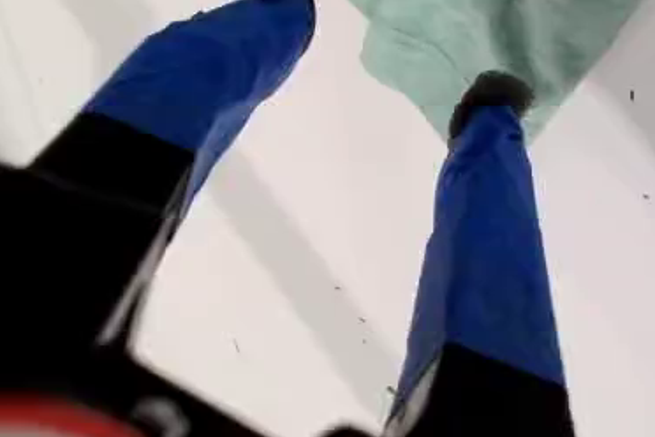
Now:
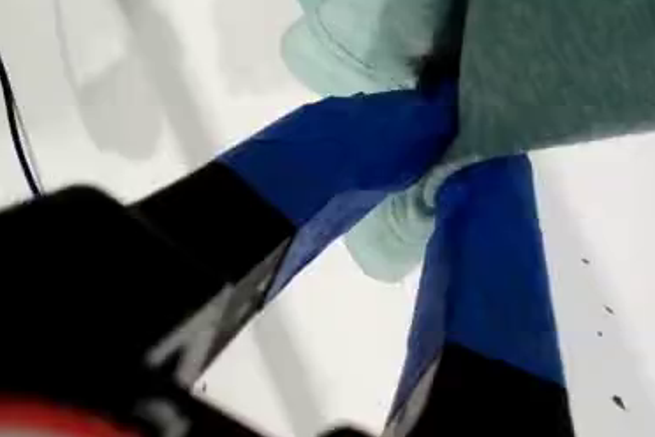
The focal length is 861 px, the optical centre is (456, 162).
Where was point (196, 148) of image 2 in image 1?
hidden
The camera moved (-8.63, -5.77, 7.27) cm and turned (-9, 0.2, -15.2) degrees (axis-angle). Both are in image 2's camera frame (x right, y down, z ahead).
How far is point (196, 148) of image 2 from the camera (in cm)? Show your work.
In image 1: hidden, so can't triangulate
Depth by eye ≈ 35.6 cm
